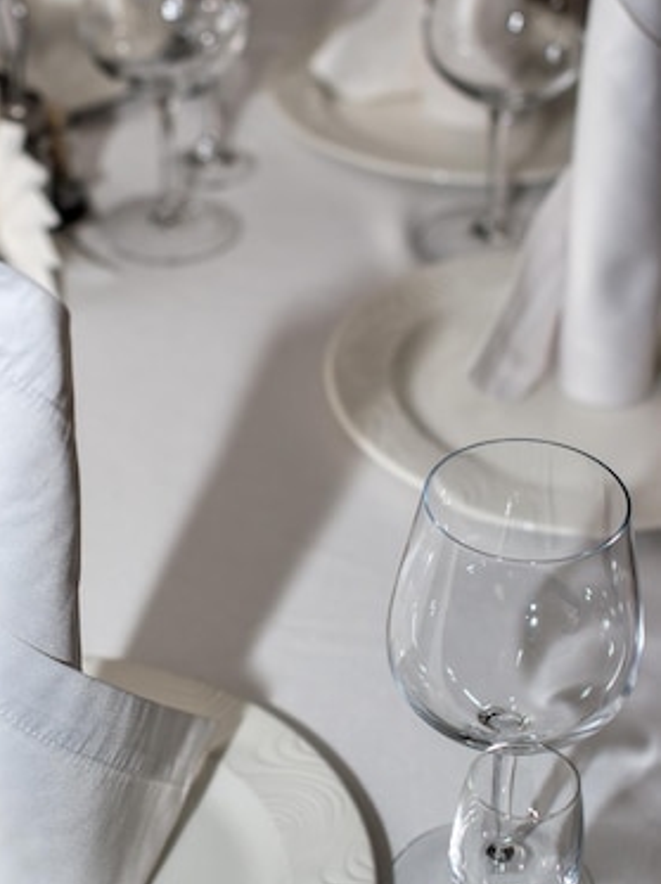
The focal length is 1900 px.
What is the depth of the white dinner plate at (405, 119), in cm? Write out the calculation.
Endpoints: (277, 104), (570, 138)
Physical size ~ 23.4 cm
Size in pixels = sqrt((570 - 277)**2 + (138 - 104)**2) = 295 px
Depth = focal length * physical size / size in pixels = 1900 * 23.4 / 295 = 150.7 cm
